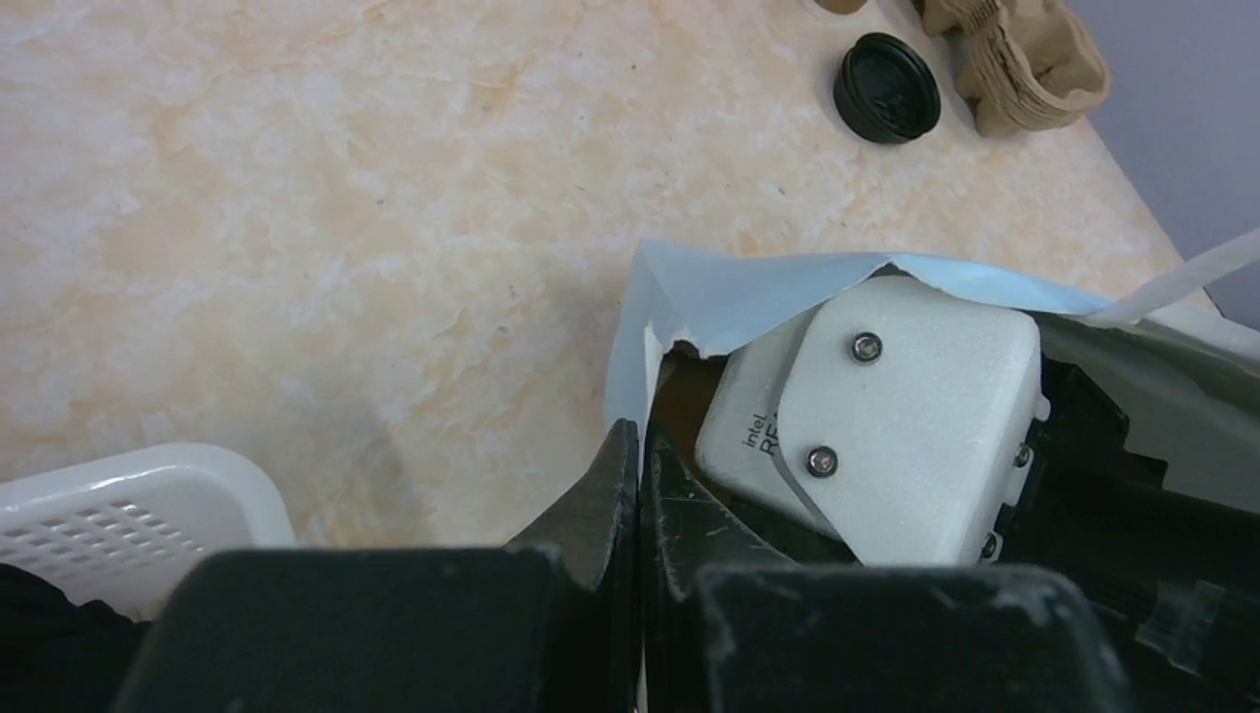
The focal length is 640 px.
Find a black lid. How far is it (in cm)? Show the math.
Pixel: (886, 92)
Edge pixels: (845, 53), (925, 133)
Size in the image = sqrt((925 - 845)**2 + (133 - 53)**2) = 113 px
Real size ~ 9.2 cm
Depth = focal length * real size / size in the image = 640 * 9.2 / 113 = 52.1 cm
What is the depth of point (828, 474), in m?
0.103
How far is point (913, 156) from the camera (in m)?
0.544
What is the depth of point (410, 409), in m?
0.366
